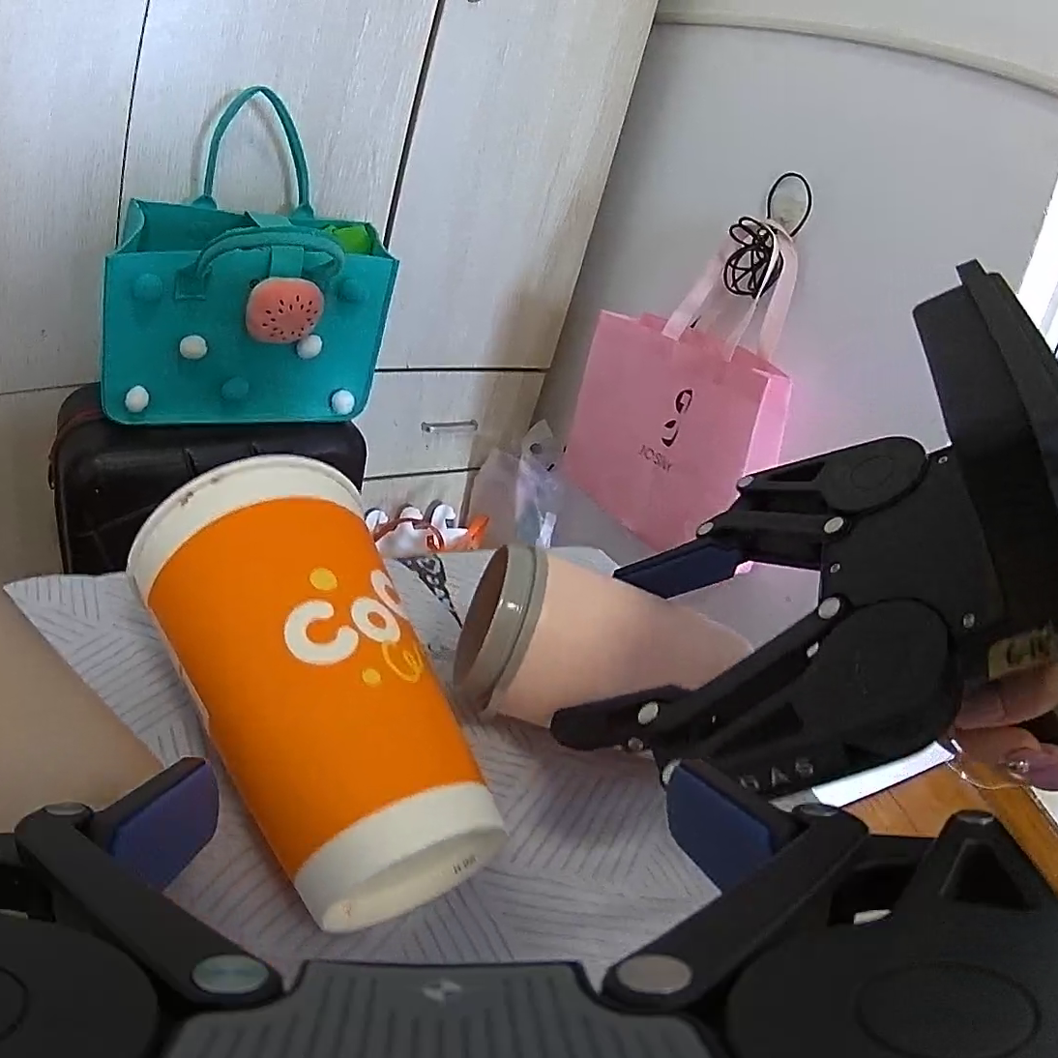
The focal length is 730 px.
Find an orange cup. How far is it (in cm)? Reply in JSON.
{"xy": [259, 573], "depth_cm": 20.4}
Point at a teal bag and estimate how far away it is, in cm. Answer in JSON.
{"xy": [226, 316], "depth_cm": 63.2}
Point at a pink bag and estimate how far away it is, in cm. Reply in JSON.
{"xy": [678, 412], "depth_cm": 83.6}
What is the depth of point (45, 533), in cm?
87.1
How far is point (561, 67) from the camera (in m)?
0.78
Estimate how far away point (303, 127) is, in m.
0.71
